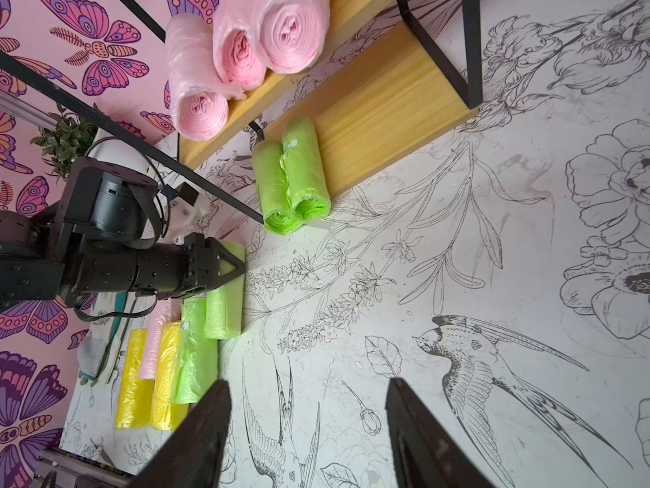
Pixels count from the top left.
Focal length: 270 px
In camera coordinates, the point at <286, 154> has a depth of thirty-seven centimetres.
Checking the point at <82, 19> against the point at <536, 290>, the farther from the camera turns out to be the point at <82, 19>.
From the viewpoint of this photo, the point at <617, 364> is twenty-two centimetres away.
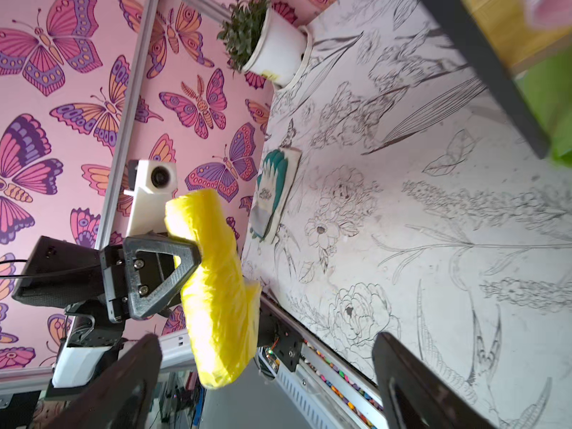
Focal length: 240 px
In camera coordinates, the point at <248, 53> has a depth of fifty-nine centimetres.
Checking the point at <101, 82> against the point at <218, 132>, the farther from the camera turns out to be the point at <218, 132>.
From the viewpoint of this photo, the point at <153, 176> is twenty-three centimetres away.
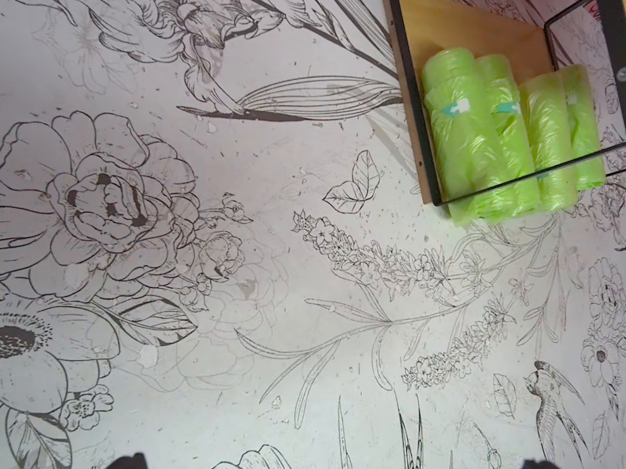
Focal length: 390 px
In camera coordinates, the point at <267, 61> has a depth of thirty-one centimetres.
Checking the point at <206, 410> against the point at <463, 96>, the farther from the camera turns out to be the point at <463, 96>.
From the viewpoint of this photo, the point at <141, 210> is twenty-five centimetres away.
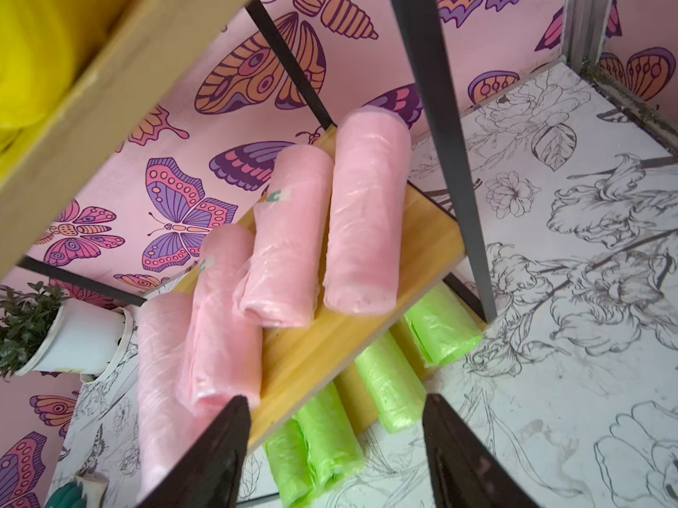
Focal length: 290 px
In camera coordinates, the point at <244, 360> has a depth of nineteen centimetres.
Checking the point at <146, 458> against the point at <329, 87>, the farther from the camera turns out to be the point at <329, 87>.
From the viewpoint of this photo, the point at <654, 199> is twenty-nine centimetres away.
